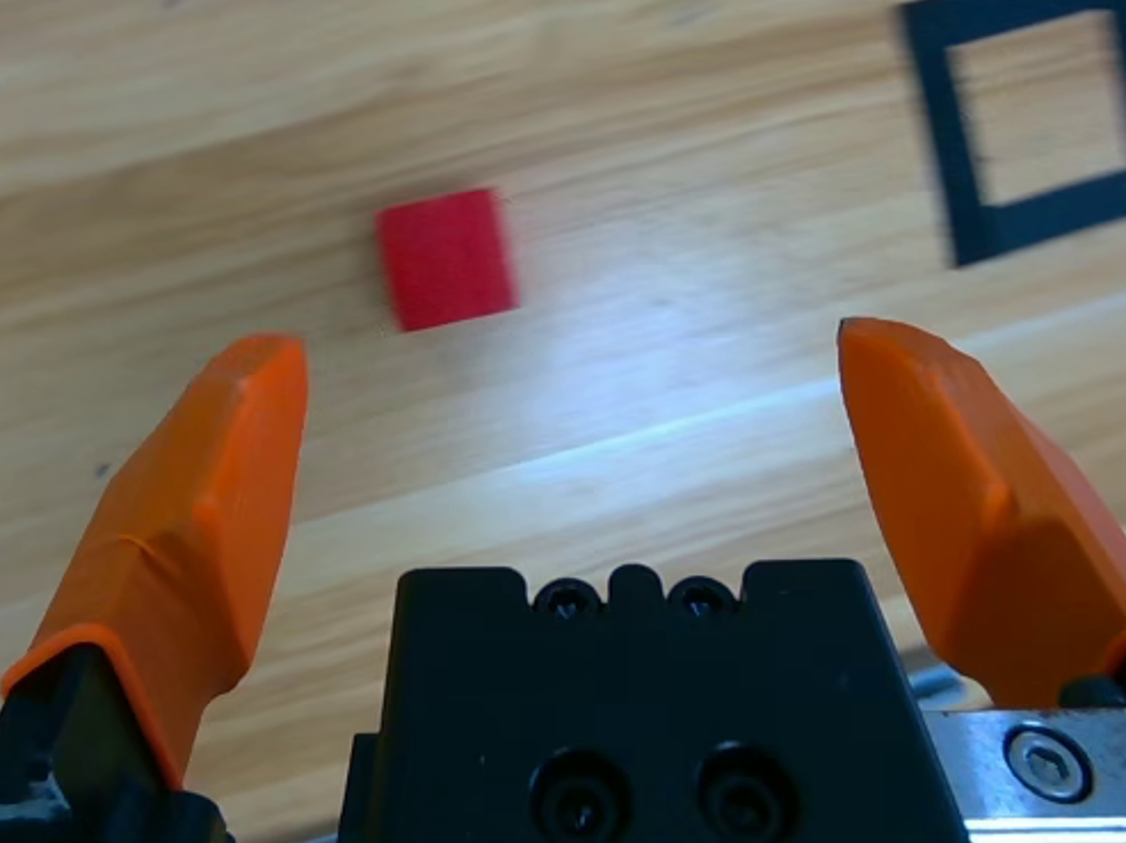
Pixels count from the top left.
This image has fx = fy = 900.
With the tape square in the right hand and the red cube seen at [446, 259] in the left, each pinched across its width, which hand has the larger gap between its fingers, right arm or left arm?
Answer:
right arm
Scanned at equal distance, which of the tape square or the red cube seen at [446, 259] would fill fewer pixels of a time-of-flight sensor's image?
Answer:
the red cube
A vertical line sweeps across the photo from right to left. Which does it reach last, the red cube seen at [446, 259] or the tape square?
Answer:
the red cube
Seen from the reverse side of a transparent slide of this photo, which side of the tape square is the red cube seen at [446, 259] on: right or left?
Answer:
right
